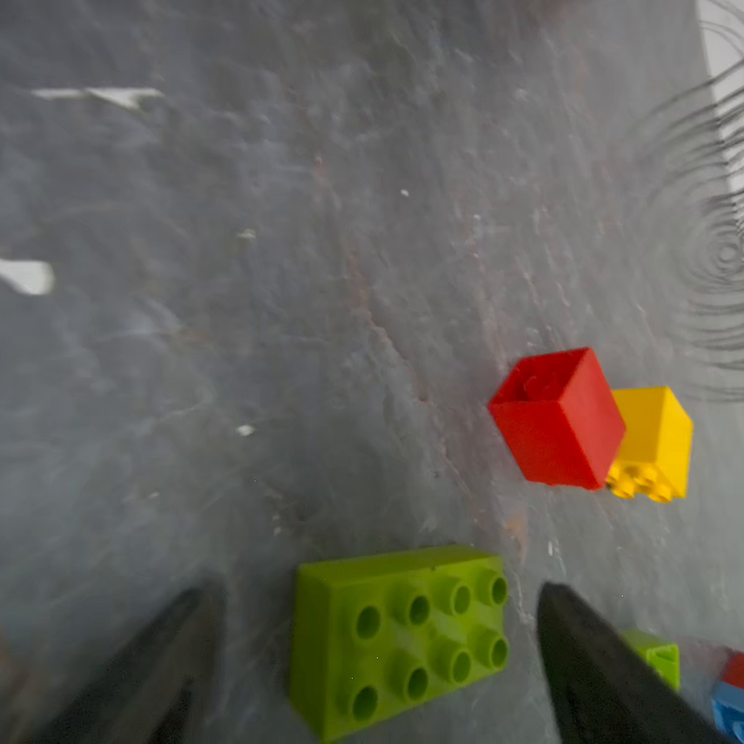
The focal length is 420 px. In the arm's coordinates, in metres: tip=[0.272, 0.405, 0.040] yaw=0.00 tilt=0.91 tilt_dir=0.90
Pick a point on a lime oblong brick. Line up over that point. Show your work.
Lime oblong brick: at (398, 639)
Spot straight below the gripper: (355, 597)
Gap right in the picture ≈ 0.014 m
Gap up in the picture ≈ -0.012 m
Picture right, in the arm's axes = (cos(yaw), sin(yaw)) = (cos(0.00), sin(0.00)) = (1.000, 0.000)
Picture up, in the arm's axes = (-sin(yaw), cos(yaw)) = (0.000, 1.000)
Move = gap right × picture right + gap up × picture up = 0.014 × (1.000, 0.000) + (-0.012) × (0.000, 1.000) = (0.014, -0.012) m
Goal = tip + move = (0.272, 0.405) + (0.014, -0.012) = (0.286, 0.393) m
Distance to move = √(0.014² + (-0.012)²) = 0.018 m
Already lined up (within 0.02 m)? 0.018 < 0.02, so yes
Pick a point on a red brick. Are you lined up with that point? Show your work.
Red brick: at (557, 419)
Spot straight below the gripper: (355, 597)
Gap right in the picture ≈ 0.076 m
Gap up in the picture ≈ 0.045 m
Picture right, in the arm's axes = (cos(yaw), sin(yaw)) = (cos(0.00), sin(0.00)) = (1.000, 0.000)
Picture up, in the arm's axes = (-sin(yaw), cos(yaw)) = (0.000, 1.000)
Move = gap right × picture right + gap up × picture up = 0.076 × (1.000, 0.000) + 0.045 × (0.000, 1.000) = (0.076, 0.045) m
Goal = tip + move = (0.272, 0.405) + (0.076, 0.045) = (0.348, 0.450) m
Distance to move = √(0.076² + 0.045²) = 0.088 m
Lined up (within 0.02 m)? 0.088 ≥ 0.02, so no
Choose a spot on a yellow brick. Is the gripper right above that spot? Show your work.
Yellow brick: at (653, 446)
Spot straight below the gripper: (355, 597)
Gap right in the picture ≈ 0.151 m
Gap up in the picture ≈ 0.038 m
Picture right, in the arm's axes = (cos(yaw), sin(yaw)) = (cos(0.00), sin(0.00)) = (1.000, 0.000)
Picture up, in the arm's axes = (-sin(yaw), cos(yaw)) = (0.000, 1.000)
Move = gap right × picture right + gap up × picture up = 0.151 × (1.000, 0.000) + 0.038 × (0.000, 1.000) = (0.151, 0.038) m
Goal = tip + move = (0.272, 0.405) + (0.151, 0.038) = (0.423, 0.443) m
Distance to move = √(0.151² + 0.038²) = 0.156 m
Lined up (within 0.02 m)? 0.156 ≥ 0.02, so no
